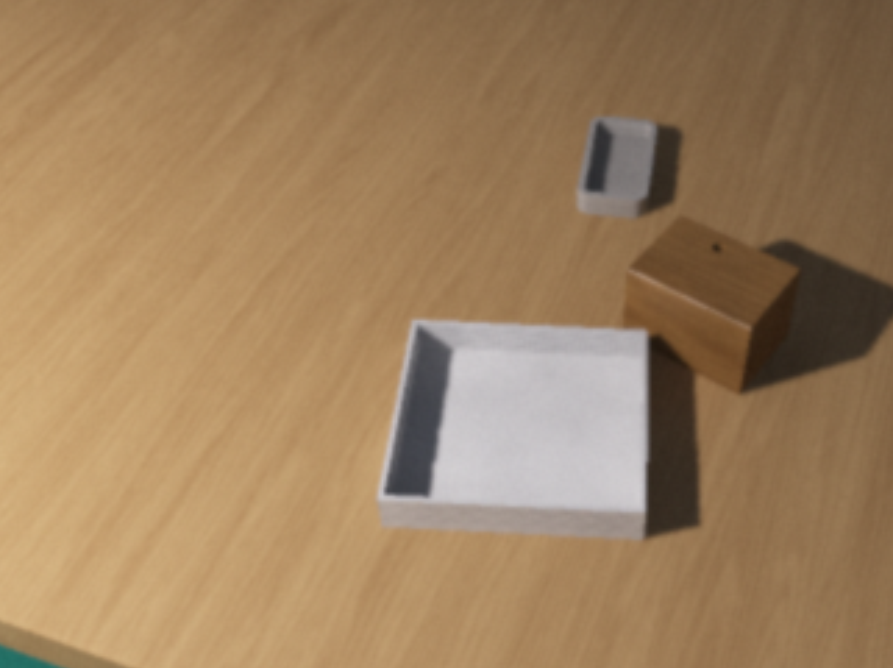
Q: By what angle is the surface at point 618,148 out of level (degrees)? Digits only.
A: 1
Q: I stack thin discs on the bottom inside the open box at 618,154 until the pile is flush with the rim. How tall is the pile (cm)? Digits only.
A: 1.0
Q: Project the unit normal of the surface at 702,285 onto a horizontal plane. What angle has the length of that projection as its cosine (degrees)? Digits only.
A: 89
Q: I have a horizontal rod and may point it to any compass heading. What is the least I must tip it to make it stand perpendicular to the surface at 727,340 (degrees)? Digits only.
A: 0
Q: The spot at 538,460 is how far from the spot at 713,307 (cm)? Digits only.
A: 10.8
